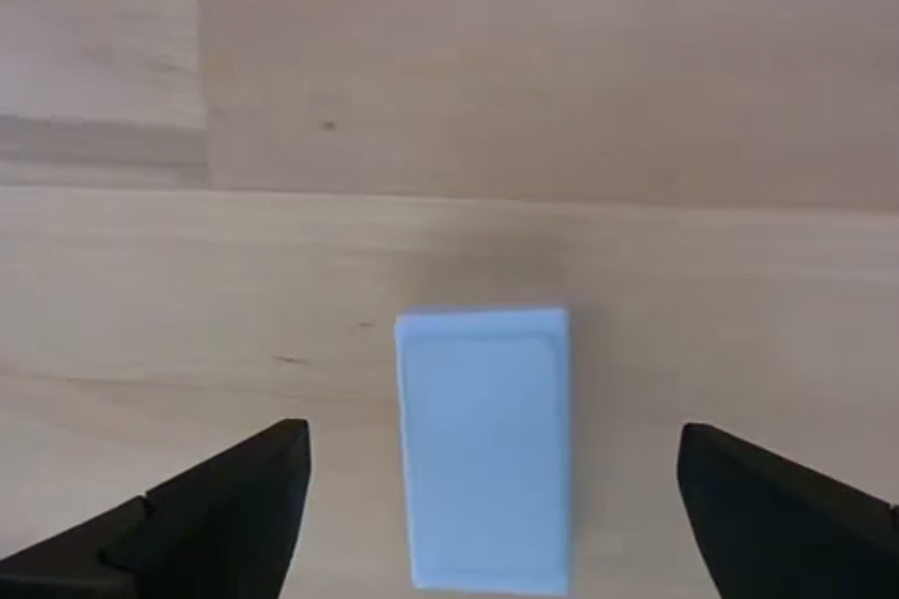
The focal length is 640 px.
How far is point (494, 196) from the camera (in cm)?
13.9
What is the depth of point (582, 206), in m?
0.137
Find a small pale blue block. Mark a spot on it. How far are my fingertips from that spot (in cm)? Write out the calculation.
Where the fingertips would meet: at (491, 448), depth ≈ 11.0 cm
Small pale blue block: at (486, 449), depth ≈ 13.5 cm
Forward = object depth - fingertip depth = 13.5 - 11.0 = 2.5 cm
Right of the fingertips ≈ 0.1 cm
Down from the fingertips ≈ 0.5 cm
Distance = sqrt(forward^2 + right^2 + down^2) = sqrt(2.5^2 + 0.1^2 + 0.5^2) = 2.6 cm
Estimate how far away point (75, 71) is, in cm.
14.5
